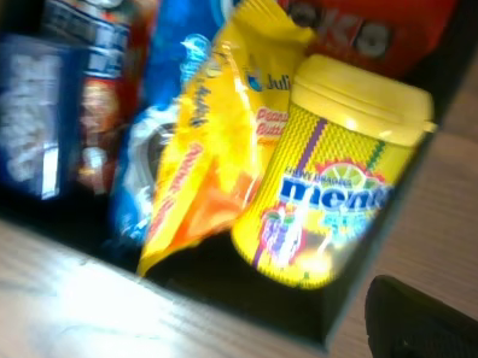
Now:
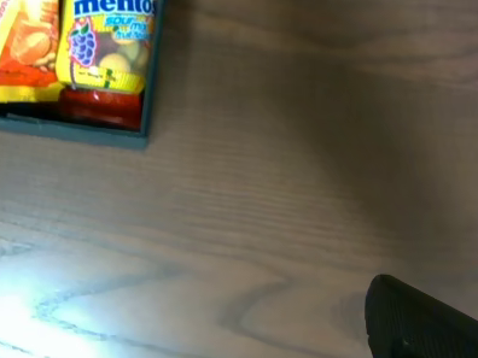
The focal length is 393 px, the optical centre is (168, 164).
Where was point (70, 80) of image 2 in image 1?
[252, 259]
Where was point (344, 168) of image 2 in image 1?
out of view
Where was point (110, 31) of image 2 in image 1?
[324, 233]
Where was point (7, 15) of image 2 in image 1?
[193, 174]
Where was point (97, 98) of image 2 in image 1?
hidden
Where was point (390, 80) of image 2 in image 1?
out of view
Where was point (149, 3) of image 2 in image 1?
[388, 191]
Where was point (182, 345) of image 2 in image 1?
out of view
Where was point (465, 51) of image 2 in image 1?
out of view
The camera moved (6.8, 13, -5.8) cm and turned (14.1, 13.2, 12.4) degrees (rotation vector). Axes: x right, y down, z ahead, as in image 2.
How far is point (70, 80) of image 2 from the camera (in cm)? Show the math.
Match in image 1: (252, 259)
Lens distortion: small
With the camera's turn undone = (252, 259) rotated by (-14.1, -13.2, -12.4) degrees = (194, 353)
Disparity in y = 353 - 80 = 273 px
Pixels from centre = 353 - 164 = 189 px
Depth = (focal length × move down - pixels from centre × move ahead) / disparity = (393 × 13 - 189 × (-5.8)) / 273 = (5109 - (-1096.2)) / 273 = 6205.2 / 273 = 22.7 cm
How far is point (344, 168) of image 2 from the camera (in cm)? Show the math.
Match in image 1: out of view, so can't triangulate
Depth by eye ≈ 31.4 cm
